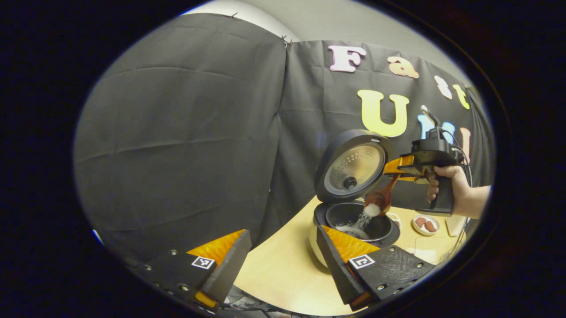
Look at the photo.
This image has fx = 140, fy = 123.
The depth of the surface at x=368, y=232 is 35.4 cm.
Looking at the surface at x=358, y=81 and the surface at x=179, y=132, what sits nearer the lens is the surface at x=179, y=132.
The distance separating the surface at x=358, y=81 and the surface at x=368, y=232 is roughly 95.7 cm.
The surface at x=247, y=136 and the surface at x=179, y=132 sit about 38.1 cm from each other.
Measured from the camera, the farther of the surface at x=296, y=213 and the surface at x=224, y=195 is the surface at x=296, y=213.
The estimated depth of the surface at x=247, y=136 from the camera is 77.0 cm.
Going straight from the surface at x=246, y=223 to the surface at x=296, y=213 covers 39.1 cm.
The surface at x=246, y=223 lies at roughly 82.9 cm from the camera.
